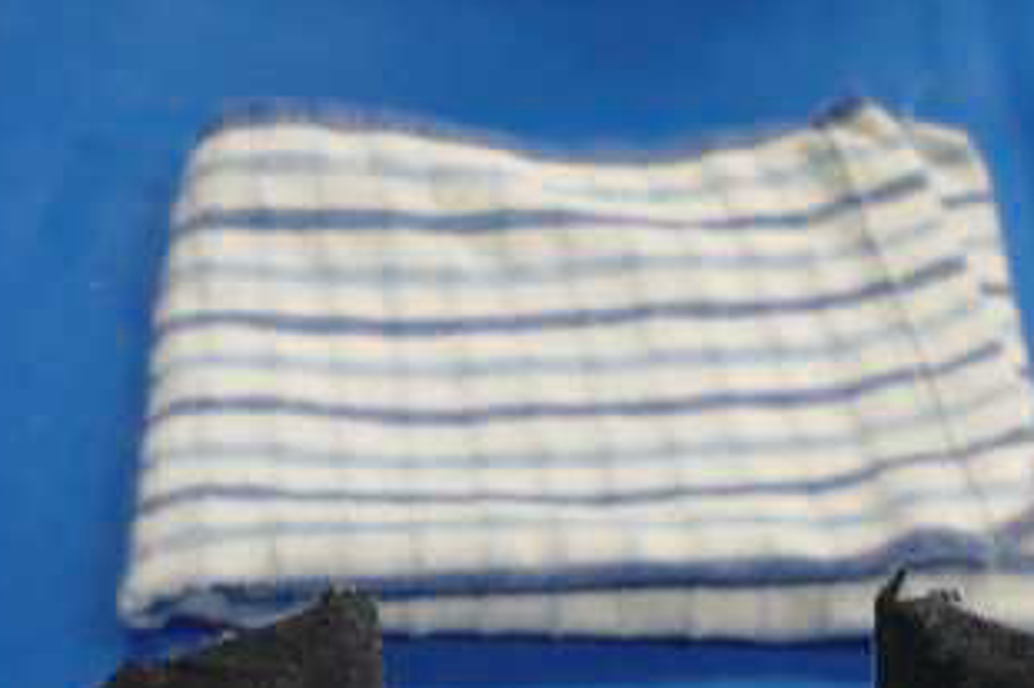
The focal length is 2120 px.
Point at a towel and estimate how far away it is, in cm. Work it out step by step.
Location: (596, 380)
Edge pixels: (151, 372), (1032, 372)
Apparent size = 1032 - 151 = 881 px
Physical size ≈ 18.3 cm
Depth = focal length · physical size / apparent size = 2120 · 18.3 / 881 = 44.0 cm
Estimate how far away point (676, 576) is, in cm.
40.9
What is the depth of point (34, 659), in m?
0.404
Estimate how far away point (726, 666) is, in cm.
40.5
